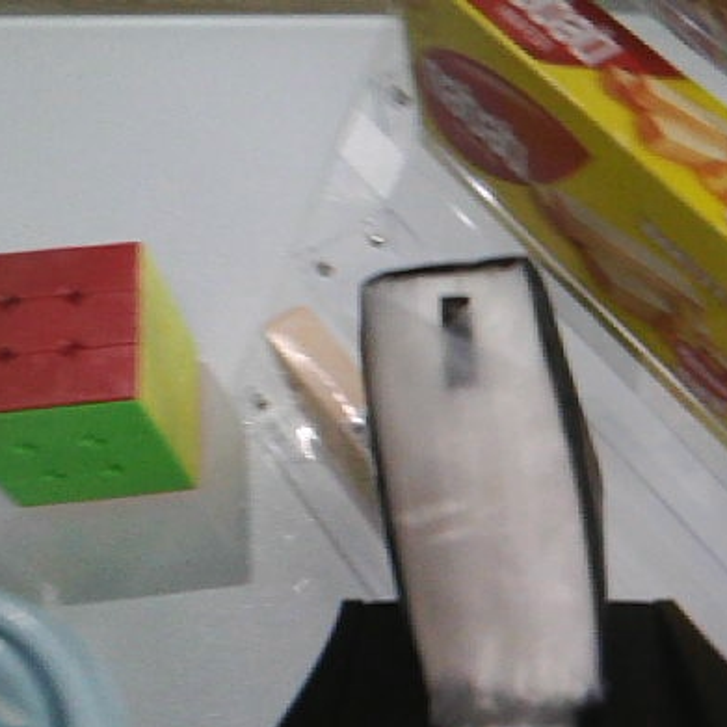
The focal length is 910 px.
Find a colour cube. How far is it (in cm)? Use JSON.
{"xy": [66, 380], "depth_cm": 39.6}
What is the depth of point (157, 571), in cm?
45.2
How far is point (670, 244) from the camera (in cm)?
28.5
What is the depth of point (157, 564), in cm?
45.4
